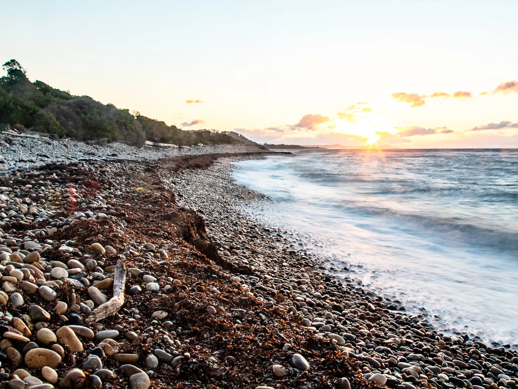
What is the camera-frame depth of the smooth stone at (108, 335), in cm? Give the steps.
Opposite edges: (94, 337), (119, 333)
True span parallel to the image plane ≈ 19.4 cm
Span in the image = sqrt((119 - 94)^2 + (337 - 333)^2) = 25 px
Focal length ≈ 390 px
Distance from the camera = focal length * true span / span in the image = 390 * 19.4 / 25 = 302.6 cm
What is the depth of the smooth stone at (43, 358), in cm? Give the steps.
Opposite edges: (24, 358), (61, 358)
True span parallel to the image plane ≈ 23.6 cm
Span in the image = 61 - 24 = 37 px
Distance from the camera = focal length * true span / span in the image = 390 * 23.6 / 37 = 248.8 cm
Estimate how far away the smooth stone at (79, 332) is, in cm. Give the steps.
Opposite edges: (68, 326), (94, 336)
True span parallel to the image plane ≈ 20.8 cm
Span in the image = sqrt((94 - 68)^2 + (336 - 326)^2) = 28 px
Distance from the camera = focal length * true span / span in the image = 390 * 20.8 / 28 = 289.7 cm
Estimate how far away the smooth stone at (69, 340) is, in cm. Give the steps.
Opposite edges: (57, 329), (82, 350)
True span parallel to the image plane ≈ 23.1 cm
Span in the image = sqrt((82 - 57)^2 + (350 - 329)^2) = 33 px
Distance from the camera = focal length * true span / span in the image = 390 * 23.1 / 33 = 273.0 cm
